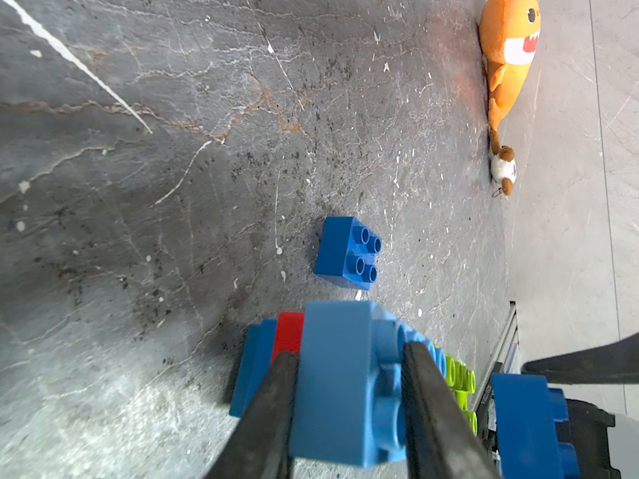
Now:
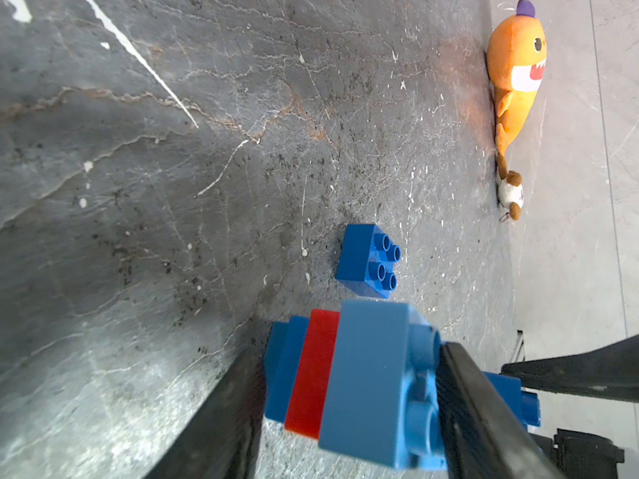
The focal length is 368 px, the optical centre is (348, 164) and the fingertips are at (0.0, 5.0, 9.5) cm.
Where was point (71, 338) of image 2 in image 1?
[16, 366]
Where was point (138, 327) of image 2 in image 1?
[94, 346]
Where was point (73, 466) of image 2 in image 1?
out of view
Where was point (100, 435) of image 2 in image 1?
[56, 459]
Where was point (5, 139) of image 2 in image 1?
out of view
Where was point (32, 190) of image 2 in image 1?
out of view
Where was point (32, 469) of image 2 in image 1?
out of view
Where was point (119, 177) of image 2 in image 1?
[62, 195]
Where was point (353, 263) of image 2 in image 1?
[331, 257]
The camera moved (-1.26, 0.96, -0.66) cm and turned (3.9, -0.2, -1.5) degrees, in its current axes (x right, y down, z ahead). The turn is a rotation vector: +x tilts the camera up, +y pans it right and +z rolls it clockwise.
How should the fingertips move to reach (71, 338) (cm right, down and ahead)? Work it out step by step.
Match in image 1: (16, 366)
Lens distortion: small
Without the rotation = (16, 366) rotated by (-3.9, 0.2, 1.5) degrees = (-1, 390)
Disparity in x = -1 - 71 = -72 px
Pixels from centre = -1 - 348 = -349 px
Depth = (focal length * move right - pixels from centre * move ahead) / disparity = (368 * (-1.26) - (-349) * (-0.66)) / (-72) = (-463.68 - 230.34) / (-72) = -694.02 / (-72) = 9.6 cm
Right of the camera ≈ -7.3 cm
Down from the camera ≈ 4.3 cm
Offset = (right, down, depth) - fingertips = (-7.3, 4.3, 9.6) - (0.0, 5.0, 9.5) = (-7.3, -0.7, 0.1) cm
Would the fingertips close on that exact spot? no
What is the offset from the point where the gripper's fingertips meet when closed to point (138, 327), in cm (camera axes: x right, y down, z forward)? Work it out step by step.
Match in image 1: (94, 346)
Lens distortion: small
Without the rotation = (94, 346) rotated by (-3.9, 0.2, 1.5) degrees = (81, 371)
Disparity in x = 81 - 138 = -57 px
Pixels from centre = 81 - 348 = -267 px
Depth = (focal length * move right - pixels from centre * move ahead) / disparity = (368 * (-1.26) - (-267) * (-0.66)) / (-57) = (-463.68 - 176.22) / (-57) = -639.9 / (-57) = 11.2 cm
Right of the camera ≈ -6.4 cm
Down from the camera ≈ 4.7 cm
Offset = (right, down, depth) - fingertips = (-6.4, 4.7, 11.2) - (0.0, 5.0, 9.5) = (-6.4, -0.3, 1.7) cm
Would the fingertips close on that exact spot? no
